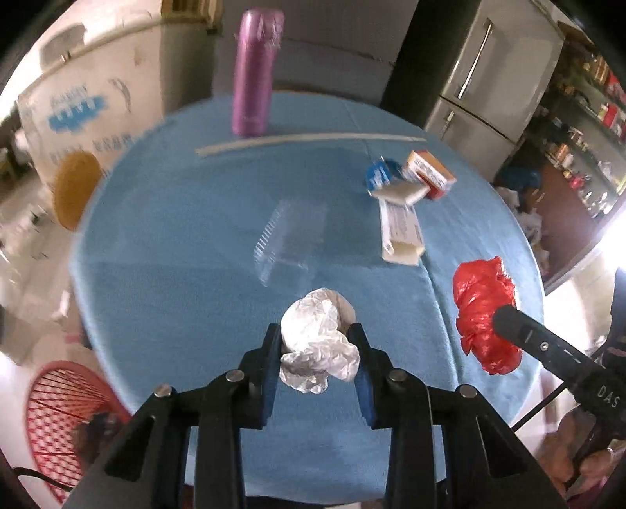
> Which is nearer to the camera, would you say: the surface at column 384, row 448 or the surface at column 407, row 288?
surface at column 384, row 448
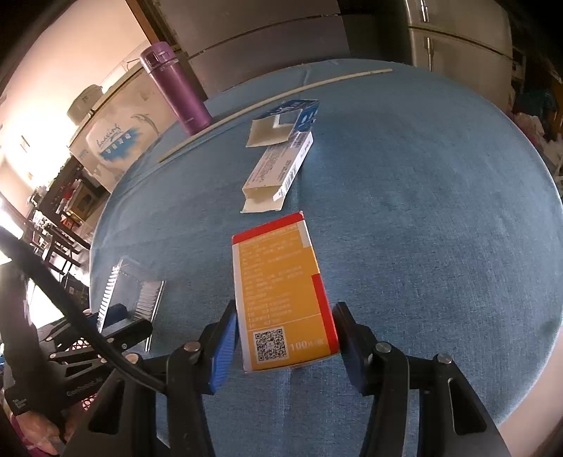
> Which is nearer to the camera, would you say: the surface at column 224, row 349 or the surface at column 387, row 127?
surface at column 224, row 349
